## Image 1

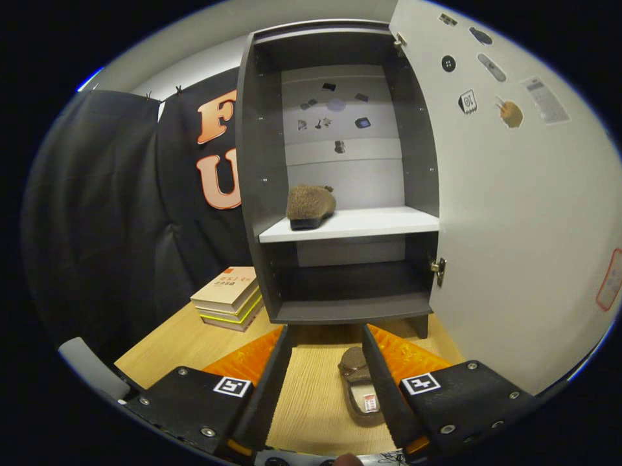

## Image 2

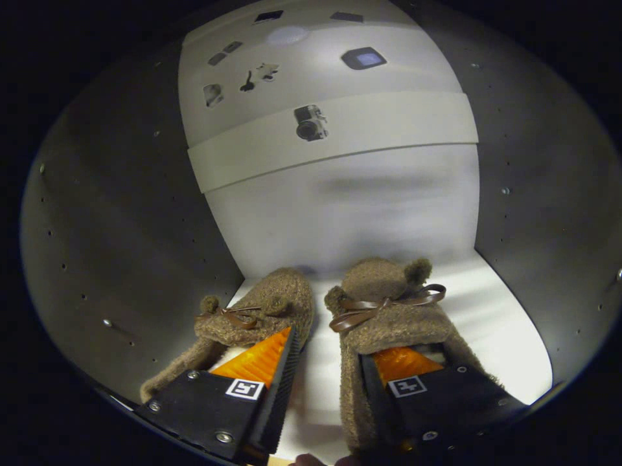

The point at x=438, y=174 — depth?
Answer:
19.0 cm
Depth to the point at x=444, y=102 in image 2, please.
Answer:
14.9 cm
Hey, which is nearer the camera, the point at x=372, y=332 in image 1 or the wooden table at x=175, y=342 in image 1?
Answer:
the point at x=372, y=332 in image 1
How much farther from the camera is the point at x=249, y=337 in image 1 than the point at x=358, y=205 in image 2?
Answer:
24.1 cm
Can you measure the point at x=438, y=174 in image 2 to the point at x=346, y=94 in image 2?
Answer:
13.7 cm
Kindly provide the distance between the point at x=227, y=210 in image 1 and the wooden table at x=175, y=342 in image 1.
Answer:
60.6 cm
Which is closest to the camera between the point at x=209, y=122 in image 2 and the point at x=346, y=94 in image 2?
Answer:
the point at x=346, y=94 in image 2
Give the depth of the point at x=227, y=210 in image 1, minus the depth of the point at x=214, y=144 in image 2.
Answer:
61.0 cm
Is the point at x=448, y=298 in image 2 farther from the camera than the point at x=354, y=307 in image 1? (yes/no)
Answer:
no
